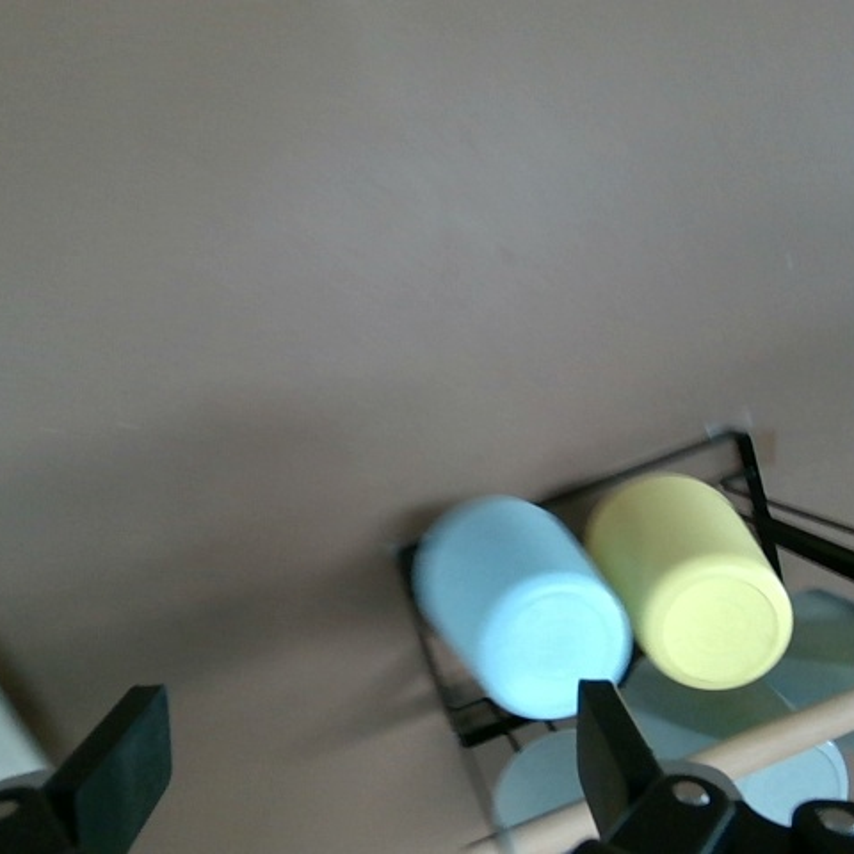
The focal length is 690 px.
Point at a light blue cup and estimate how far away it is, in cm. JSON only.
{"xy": [507, 586], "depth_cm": 25.6}
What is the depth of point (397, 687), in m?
0.420
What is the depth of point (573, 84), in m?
0.387
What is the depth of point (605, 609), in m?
0.254
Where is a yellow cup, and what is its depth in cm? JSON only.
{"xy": [696, 586], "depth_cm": 26.1}
